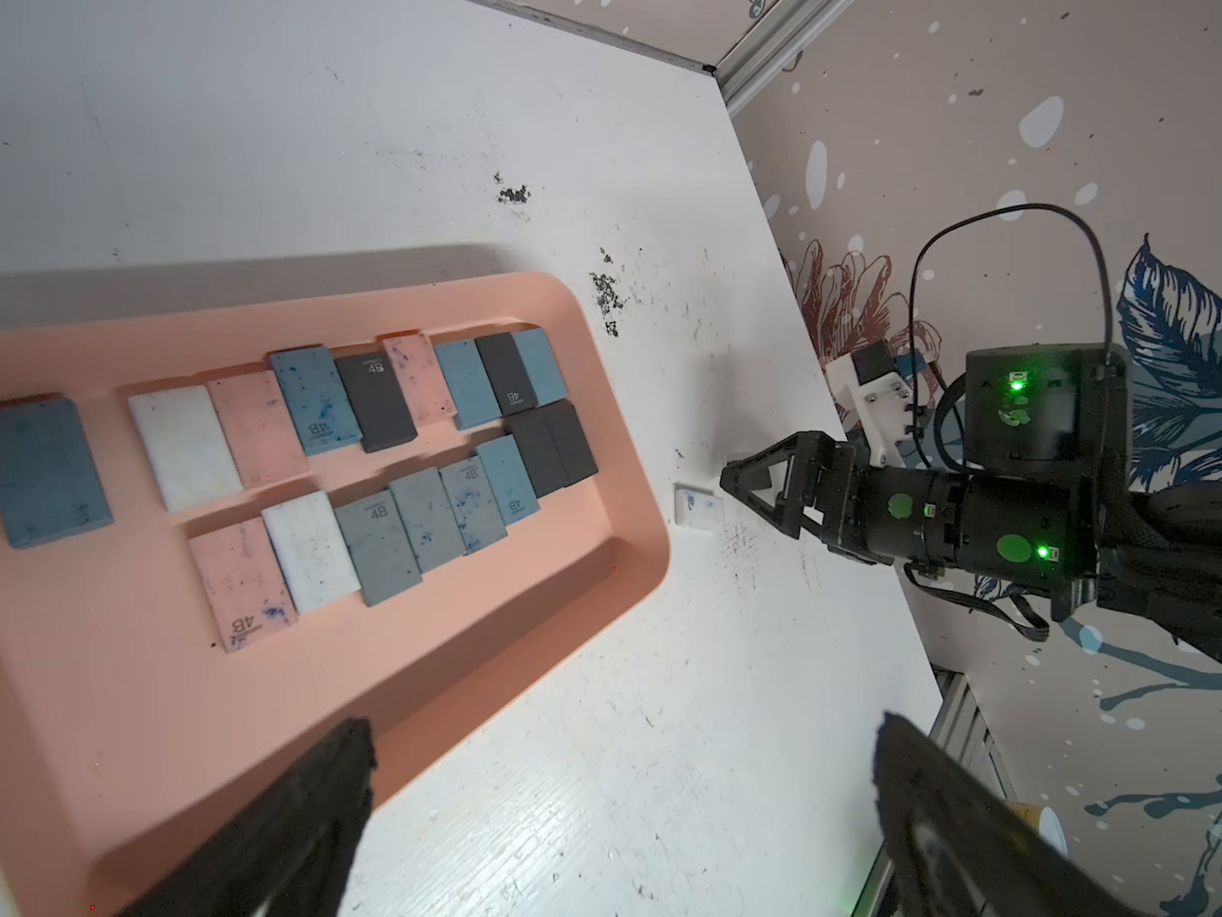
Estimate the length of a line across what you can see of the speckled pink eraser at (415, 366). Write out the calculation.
Physical span ≈ 4.6 cm
Opposite edges: (404, 335), (437, 421)
Span in the image = sqrt((437 - 404)^2 + (421 - 335)^2) = 92 px
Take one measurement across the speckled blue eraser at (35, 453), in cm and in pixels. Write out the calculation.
Physical span ≈ 4.5 cm
Opposite edges: (20, 404), (62, 537)
Span in the image = sqrt((62 - 20)^2 + (537 - 404)^2) = 139 px
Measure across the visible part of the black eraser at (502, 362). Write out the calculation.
Physical span ≈ 4.5 cm
Opposite edges: (492, 334), (520, 411)
Span in the image = sqrt((520 - 492)^2 + (411 - 334)^2) = 82 px
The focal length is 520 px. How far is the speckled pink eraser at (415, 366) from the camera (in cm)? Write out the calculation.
Depth = focal length * physical span / span in the image = 520 * 4.6 / 92 = 26.0 cm
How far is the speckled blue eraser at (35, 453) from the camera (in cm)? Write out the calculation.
Depth = focal length * physical span / span in the image = 520 * 4.5 / 139 = 16.8 cm
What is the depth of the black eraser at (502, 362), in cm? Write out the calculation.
Depth = focal length * physical span / span in the image = 520 * 4.5 / 82 = 28.5 cm
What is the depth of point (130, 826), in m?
0.18
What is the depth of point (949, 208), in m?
0.51
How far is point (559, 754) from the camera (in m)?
0.28
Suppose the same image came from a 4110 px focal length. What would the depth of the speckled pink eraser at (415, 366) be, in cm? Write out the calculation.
Depth = focal length * physical span / span in the image = 4110 * 4.6 / 92 = 205.5 cm
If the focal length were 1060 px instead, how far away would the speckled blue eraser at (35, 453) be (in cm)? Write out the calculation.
Depth = focal length * physical span / span in the image = 1060 * 4.5 / 139 = 34.3 cm
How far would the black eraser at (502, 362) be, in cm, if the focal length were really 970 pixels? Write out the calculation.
Depth = focal length * physical span / span in the image = 970 * 4.5 / 82 = 53.2 cm
